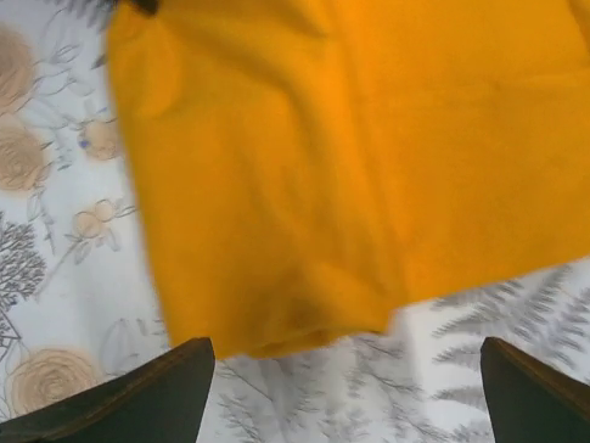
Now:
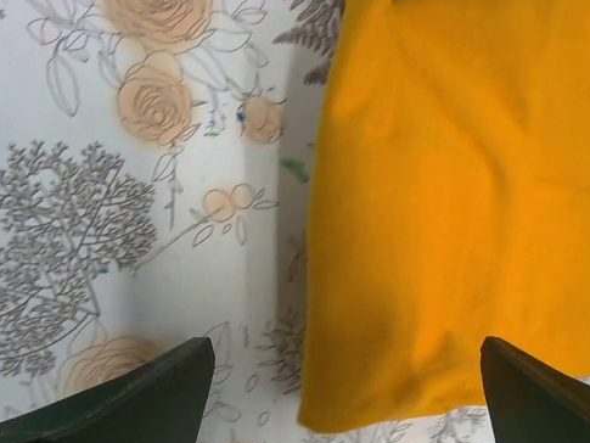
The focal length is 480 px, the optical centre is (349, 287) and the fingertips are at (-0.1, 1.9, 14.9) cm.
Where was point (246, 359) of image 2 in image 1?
[148, 346]
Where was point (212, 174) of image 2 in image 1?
[74, 200]
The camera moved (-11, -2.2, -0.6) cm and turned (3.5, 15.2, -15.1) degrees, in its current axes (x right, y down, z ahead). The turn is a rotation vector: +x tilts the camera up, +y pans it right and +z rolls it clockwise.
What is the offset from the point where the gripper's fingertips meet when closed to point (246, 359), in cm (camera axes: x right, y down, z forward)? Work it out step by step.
In image 1: (148, 346)
Lens distortion: small
Without the rotation = (148, 346) rotated by (-3.5, -15.2, 15.1) degrees = (-41, 305)
Disparity in x = -41 − 246 = -287 px
Pixels from centre = -41 − 349 = -390 px
Depth = (focal length × move right − pixels from centre × move ahead) ÷ disparity = (480 × (-11) − (-390) × (-0.6)) ÷ (-287) = (-5280 − 234) ÷ (-287) = -5514 ÷ (-287) = 19.2 cm
Right of the camera = (x − centre x) × depth ÷ focal length = (246 − 349) × 19.2 ÷ 480 = -4.1 cm
Down from the camera = (y − centre y) × depth ÷ focal length = (359 − 287) × 19.2 ÷ 480 = 2.9 cm
Offset = (right, down, depth) − fingertips = (-4.1, 2.9, 19.2) − (-0.1, 1.9, 14.9) = (-4.0, 1.0, 4.3) cm
If I closed now, would that point be between the fingertips? no
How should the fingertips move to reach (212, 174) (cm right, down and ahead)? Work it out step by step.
In image 1: (74, 200)
Lens distortion: small
Without the rotation = (74, 200) rotated by (-3.5, -15.2, 15.1) degrees = (-84, 114)
Disparity in x = -84 − 212 = -296 px
Pixels from centre = -84 − 349 = -433 px
Depth = (focal length × move right − pixels from centre × move ahead) ÷ disparity = (480 × (-11) − (-433) × (-0.6)) ÷ (-296) = (-5280 − 259.8) ÷ (-296) = -5539.8 ÷ (-296) = 18.7 cm
Right of the camera = (x − centre x) × depth ÷ focal length = (212 − 349) × 18.7 ÷ 480 = -5.3 cm
Down from the camera = (y − centre y) × depth ÷ focal length = (174 − 287) × 18.7 ÷ 480 = -4.4 cm
Offset = (right, down, depth) − fingertips = (-5.3, -4.4, 18.7) − (-0.1, 1.9, 14.9) = (-5.2, -6.3, 3.8) cm
If I closed now, would that point be between the fingertips? no
